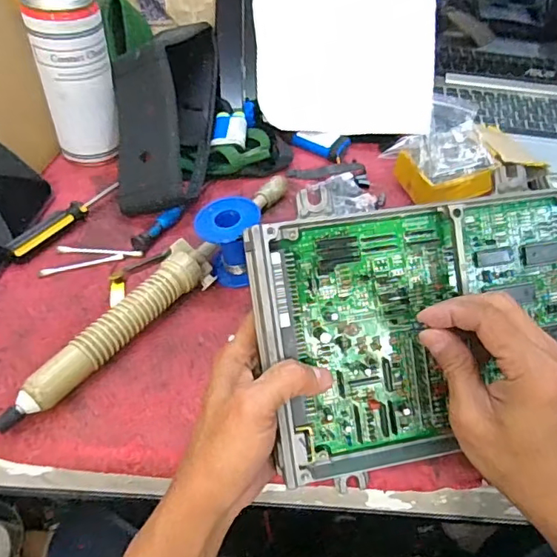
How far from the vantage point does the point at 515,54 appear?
2.668 ft

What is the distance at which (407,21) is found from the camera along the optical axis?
593 millimetres

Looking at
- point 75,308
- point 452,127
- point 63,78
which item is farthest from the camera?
point 452,127

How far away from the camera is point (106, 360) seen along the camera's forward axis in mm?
383

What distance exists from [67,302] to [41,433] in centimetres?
10.9

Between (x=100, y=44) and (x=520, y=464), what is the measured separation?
0.490 metres

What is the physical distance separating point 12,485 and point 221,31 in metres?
0.533

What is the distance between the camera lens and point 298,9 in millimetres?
590

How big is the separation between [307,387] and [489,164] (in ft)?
1.164

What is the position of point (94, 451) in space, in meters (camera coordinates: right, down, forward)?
(-0.122, 0.115, 0.349)

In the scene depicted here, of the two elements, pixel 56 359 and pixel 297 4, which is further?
pixel 297 4

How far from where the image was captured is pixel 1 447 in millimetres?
340

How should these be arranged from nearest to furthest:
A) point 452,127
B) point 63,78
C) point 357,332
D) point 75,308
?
point 357,332 < point 75,308 < point 63,78 < point 452,127

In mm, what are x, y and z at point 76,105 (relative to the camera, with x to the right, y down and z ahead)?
(-194, -167, 510)

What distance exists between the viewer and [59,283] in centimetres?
42.9

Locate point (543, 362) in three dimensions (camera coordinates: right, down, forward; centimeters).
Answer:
(13.6, 4.3, 25.6)

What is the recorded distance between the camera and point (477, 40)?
84.2cm

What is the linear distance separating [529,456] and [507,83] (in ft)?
2.042

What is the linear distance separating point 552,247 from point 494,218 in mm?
48

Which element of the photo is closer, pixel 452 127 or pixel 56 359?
pixel 56 359

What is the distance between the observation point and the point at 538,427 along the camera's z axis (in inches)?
10.11

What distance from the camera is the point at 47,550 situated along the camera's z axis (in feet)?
2.806
